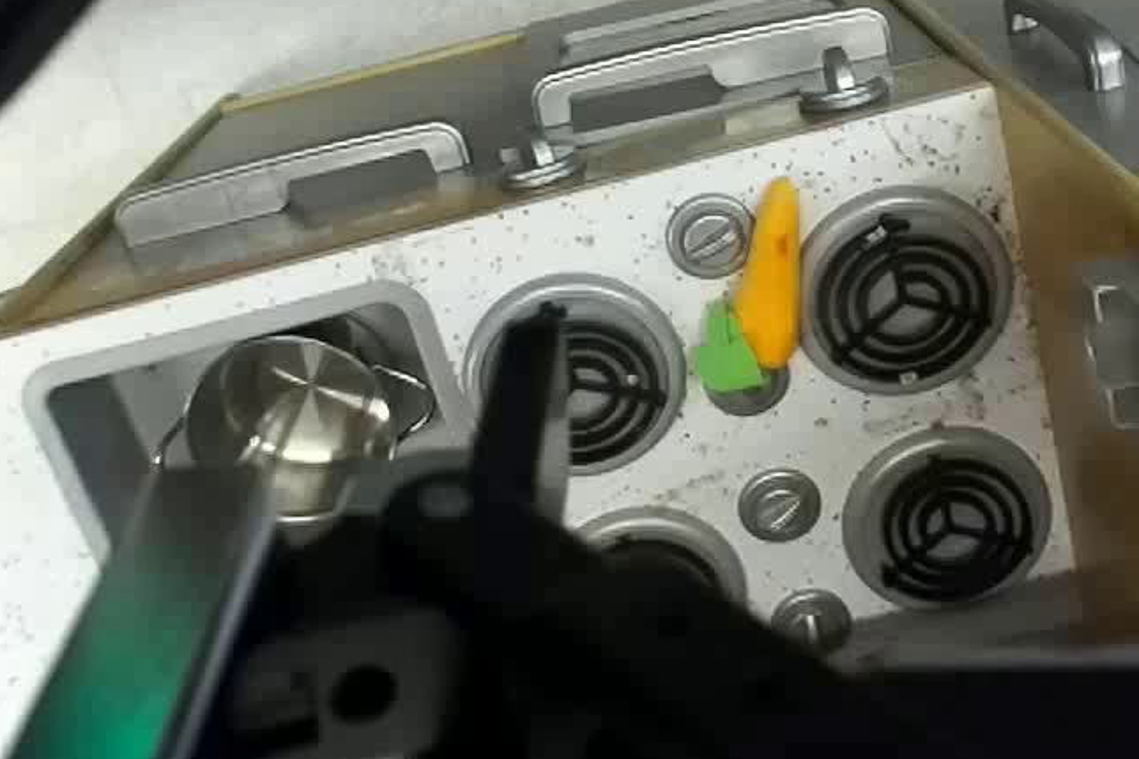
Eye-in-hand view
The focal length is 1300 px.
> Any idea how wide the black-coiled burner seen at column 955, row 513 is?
98 mm
